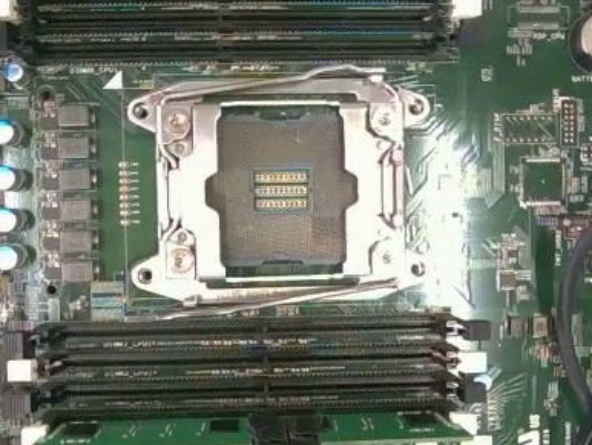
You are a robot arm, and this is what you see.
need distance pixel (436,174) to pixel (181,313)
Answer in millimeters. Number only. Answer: 101
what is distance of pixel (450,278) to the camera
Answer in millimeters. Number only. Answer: 216
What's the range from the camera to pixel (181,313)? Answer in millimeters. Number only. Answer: 206
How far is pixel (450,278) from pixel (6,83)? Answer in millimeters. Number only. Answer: 168
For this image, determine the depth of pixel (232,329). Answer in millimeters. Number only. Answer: 207
